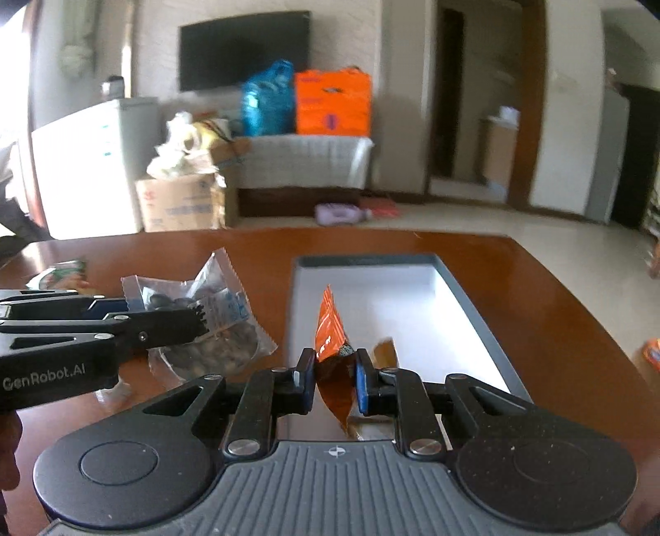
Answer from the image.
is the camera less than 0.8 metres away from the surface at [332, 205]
No

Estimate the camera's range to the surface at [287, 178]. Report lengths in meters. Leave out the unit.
1.76

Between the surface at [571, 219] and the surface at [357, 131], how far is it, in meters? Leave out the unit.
2.36

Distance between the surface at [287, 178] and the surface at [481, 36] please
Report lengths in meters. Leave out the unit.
3.09

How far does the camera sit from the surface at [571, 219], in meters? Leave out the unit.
2.35

